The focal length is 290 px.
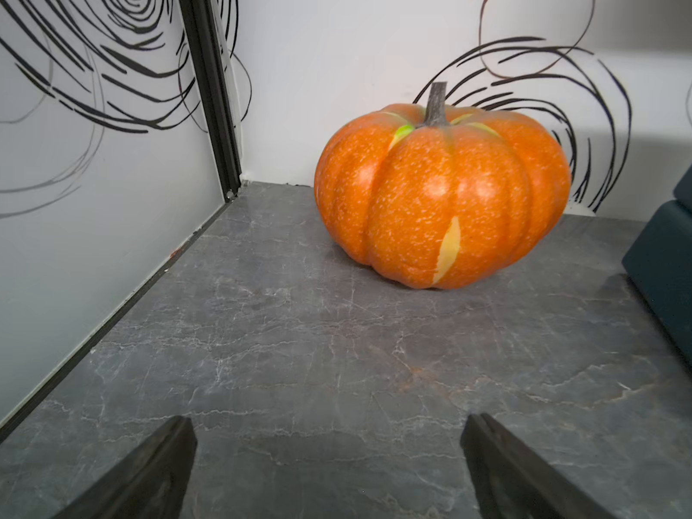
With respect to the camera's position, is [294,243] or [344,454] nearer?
[344,454]

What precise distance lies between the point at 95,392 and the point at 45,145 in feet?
0.658

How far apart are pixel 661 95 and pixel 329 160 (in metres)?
0.438

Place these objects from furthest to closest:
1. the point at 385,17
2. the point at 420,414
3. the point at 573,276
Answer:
1. the point at 385,17
2. the point at 573,276
3. the point at 420,414

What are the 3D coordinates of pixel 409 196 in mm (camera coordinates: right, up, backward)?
(45, 43, -214)

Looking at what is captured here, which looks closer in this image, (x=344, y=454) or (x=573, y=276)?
(x=344, y=454)

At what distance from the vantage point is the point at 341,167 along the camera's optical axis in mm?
244

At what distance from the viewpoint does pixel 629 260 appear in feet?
1.044

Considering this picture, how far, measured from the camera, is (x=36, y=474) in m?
0.159

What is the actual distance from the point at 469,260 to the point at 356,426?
5.49 inches

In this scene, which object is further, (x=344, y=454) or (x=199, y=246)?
(x=199, y=246)

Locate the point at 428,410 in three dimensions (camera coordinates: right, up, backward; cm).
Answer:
(5.7, -9.8, -20.5)

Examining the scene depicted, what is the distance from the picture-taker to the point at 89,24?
0.846 feet

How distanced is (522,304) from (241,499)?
0.903 feet

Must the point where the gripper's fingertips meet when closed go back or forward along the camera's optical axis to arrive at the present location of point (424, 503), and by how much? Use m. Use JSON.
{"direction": "forward", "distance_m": 0.070}

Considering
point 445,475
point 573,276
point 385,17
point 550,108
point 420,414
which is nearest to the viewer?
point 445,475

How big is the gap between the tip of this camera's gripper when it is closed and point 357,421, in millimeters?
114

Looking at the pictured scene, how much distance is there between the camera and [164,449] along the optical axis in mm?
75

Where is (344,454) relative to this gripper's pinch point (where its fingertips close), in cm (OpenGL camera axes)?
(0.4, -6.3, -8.6)

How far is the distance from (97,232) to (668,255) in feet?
1.770

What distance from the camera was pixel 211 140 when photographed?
0.455 m

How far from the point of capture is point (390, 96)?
42.8cm

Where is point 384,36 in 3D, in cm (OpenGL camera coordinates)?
(5.0, 27.7, -39.3)

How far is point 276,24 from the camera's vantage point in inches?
15.80

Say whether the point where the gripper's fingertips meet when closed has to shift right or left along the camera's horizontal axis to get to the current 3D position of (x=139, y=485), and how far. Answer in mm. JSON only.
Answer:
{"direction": "left", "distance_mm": 42}

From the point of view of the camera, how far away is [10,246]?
0.216 meters

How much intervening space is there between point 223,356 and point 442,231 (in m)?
0.192
